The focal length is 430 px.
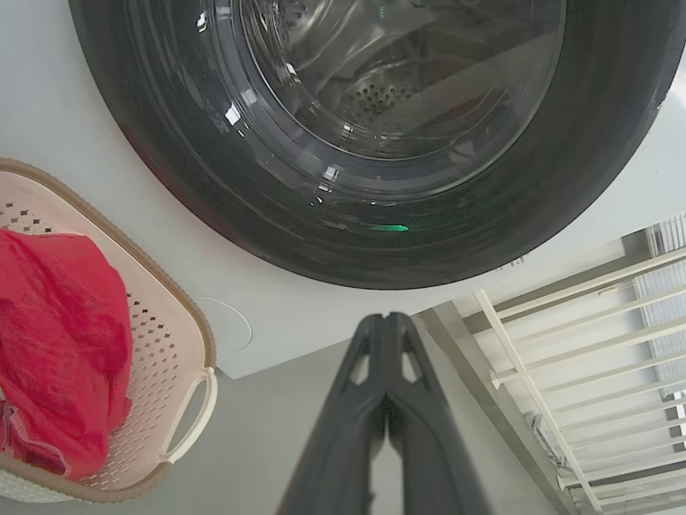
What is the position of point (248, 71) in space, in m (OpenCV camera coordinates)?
(-0.089, -0.179, 0.436)

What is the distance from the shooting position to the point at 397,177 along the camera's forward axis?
18.19 inches

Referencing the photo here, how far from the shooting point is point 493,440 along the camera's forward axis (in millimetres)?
1775

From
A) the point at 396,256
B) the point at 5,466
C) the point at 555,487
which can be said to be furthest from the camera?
the point at 555,487

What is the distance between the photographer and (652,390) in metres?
1.849

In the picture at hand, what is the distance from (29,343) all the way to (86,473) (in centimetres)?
11.9

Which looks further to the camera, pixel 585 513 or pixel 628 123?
pixel 585 513

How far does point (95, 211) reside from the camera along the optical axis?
18.24 inches

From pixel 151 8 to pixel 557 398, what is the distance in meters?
2.197

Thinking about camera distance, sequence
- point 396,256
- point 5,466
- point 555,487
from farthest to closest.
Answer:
point 555,487 > point 396,256 > point 5,466

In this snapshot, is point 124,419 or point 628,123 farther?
point 124,419

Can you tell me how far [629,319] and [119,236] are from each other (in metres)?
1.903

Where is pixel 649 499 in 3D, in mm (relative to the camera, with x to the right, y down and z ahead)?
(1897, 1508, 2319)

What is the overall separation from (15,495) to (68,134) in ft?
1.103

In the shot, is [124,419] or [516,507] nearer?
[124,419]

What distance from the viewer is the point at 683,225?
1414 mm

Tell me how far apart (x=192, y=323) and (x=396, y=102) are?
336mm

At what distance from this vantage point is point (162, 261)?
0.544 m

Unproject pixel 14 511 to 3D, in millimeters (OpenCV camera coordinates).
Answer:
(-308, 238, 414)

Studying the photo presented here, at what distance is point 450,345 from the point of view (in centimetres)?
164.6

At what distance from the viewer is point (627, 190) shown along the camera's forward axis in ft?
1.373

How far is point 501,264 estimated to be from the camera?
0.429 m

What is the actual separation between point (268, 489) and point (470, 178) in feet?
1.872
